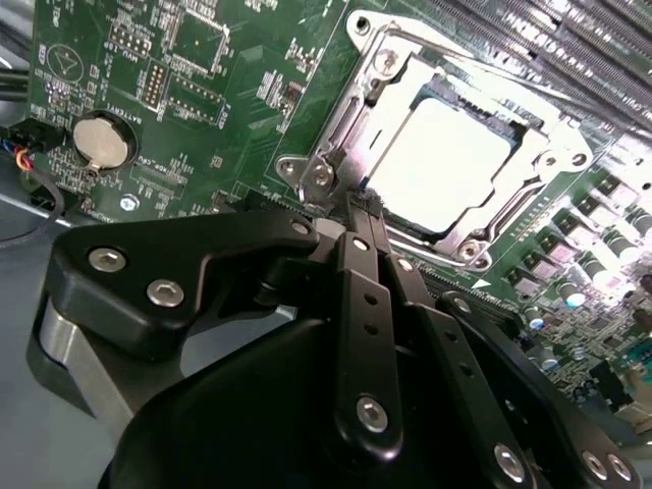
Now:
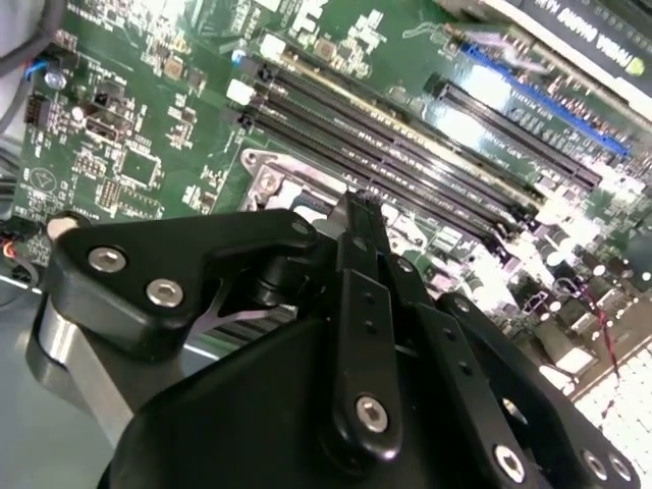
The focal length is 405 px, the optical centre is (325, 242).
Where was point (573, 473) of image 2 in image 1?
on the gripper
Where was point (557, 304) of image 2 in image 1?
out of view
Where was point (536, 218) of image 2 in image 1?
out of view
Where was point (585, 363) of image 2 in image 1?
out of view
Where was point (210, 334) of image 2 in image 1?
hidden
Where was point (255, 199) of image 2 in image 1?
[364, 88]
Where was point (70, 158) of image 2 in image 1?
[102, 28]
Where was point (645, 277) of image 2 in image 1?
out of view
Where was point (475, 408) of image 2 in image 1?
on the gripper
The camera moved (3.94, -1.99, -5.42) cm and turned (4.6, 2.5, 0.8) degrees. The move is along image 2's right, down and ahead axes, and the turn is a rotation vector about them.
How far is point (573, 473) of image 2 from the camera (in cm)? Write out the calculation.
Same point in image 1: it moves with the camera, so can't triangulate
Depth by eye ~ 7.5 cm
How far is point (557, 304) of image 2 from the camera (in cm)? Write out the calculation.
Same point in image 1: out of view, so can't triangulate
Depth by eye ~ 21.6 cm
